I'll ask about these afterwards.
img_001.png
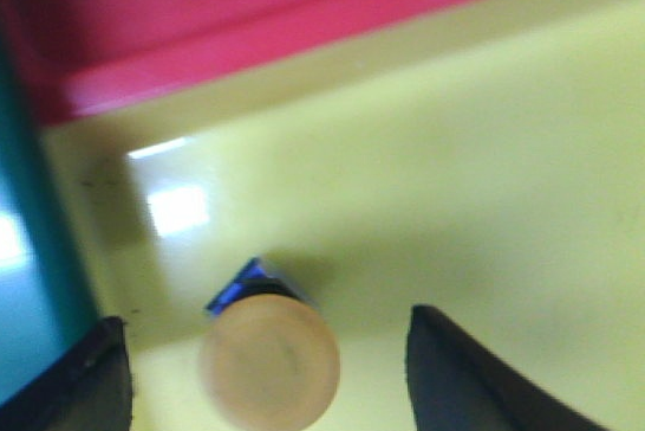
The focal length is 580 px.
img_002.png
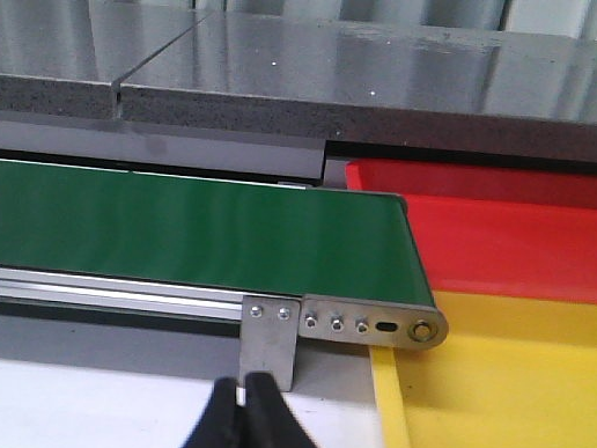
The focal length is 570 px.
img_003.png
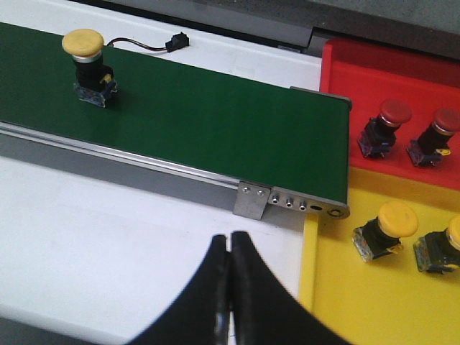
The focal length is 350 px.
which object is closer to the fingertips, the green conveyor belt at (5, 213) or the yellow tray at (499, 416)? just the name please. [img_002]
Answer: yellow tray
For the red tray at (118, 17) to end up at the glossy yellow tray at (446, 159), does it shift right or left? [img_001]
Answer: right
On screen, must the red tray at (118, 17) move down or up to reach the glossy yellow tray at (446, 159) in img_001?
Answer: down
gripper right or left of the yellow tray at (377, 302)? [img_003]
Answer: left
